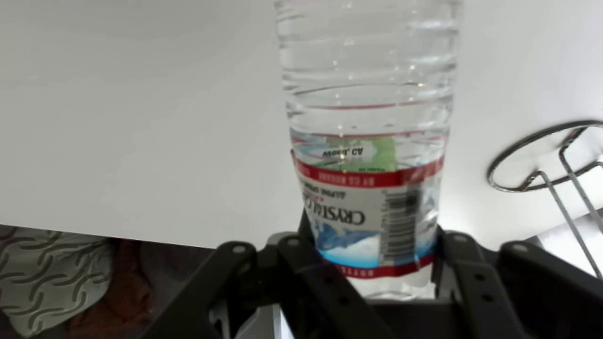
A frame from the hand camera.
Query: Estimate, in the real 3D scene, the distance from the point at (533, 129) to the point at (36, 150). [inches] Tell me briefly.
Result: Just about 18.7 inches.
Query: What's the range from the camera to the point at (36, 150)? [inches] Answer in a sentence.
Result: It's about 12.5 inches away.
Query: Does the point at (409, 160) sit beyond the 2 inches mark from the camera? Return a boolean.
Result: true
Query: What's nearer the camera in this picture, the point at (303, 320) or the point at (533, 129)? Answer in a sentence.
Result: The point at (303, 320) is closer to the camera.
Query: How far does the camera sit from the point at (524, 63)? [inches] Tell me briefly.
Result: 10.9 inches.
